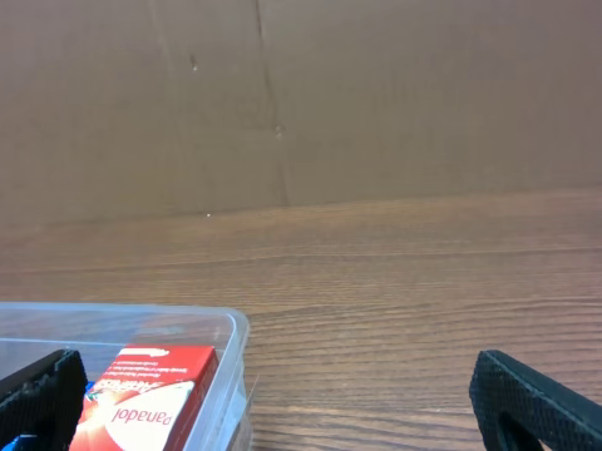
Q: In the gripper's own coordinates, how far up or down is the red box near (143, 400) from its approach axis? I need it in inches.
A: Down by 4.7 inches.
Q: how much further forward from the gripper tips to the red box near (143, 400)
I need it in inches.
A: 3.9 inches.
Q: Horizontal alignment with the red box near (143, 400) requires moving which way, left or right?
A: Left.
